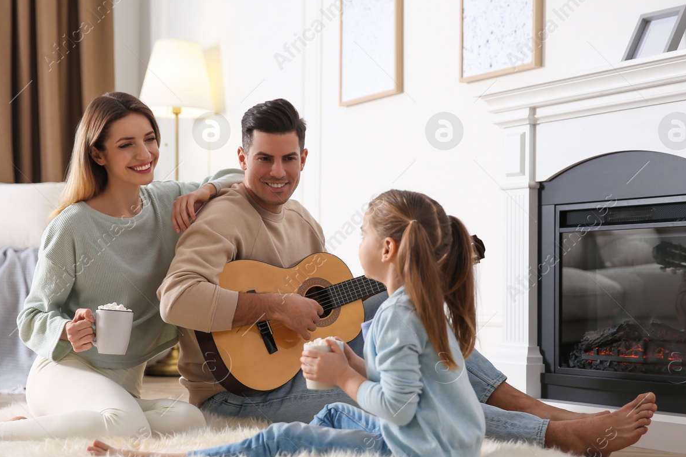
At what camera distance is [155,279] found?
1.95m

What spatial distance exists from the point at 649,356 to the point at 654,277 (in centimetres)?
21

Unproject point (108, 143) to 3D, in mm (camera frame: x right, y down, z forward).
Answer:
(-558, -203, 1912)

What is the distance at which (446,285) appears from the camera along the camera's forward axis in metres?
1.40

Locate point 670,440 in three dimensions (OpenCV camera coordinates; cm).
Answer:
(81, 53, 199)

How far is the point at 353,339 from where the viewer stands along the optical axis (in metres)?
1.93

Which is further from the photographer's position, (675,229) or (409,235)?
(675,229)

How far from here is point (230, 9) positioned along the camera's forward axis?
4.15 metres

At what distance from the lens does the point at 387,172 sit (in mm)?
3256

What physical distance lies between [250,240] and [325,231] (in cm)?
161

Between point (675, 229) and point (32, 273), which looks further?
point (32, 273)

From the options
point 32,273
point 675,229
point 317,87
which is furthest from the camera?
point 317,87

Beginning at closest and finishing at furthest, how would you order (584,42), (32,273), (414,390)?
(414,390) → (584,42) → (32,273)

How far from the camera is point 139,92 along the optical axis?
4.85 meters

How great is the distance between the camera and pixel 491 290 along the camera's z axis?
2798 mm

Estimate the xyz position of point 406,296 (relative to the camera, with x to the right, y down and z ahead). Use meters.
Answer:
(0.11, 0.11, 1.34)

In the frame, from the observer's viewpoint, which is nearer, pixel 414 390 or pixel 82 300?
pixel 414 390

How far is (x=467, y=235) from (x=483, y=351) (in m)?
1.54

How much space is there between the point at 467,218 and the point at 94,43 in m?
2.67

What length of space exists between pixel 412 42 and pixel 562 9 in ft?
2.36

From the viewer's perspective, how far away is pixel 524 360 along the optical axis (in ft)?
7.83

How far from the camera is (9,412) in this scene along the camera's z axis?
80.4 inches

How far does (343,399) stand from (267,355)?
20 centimetres
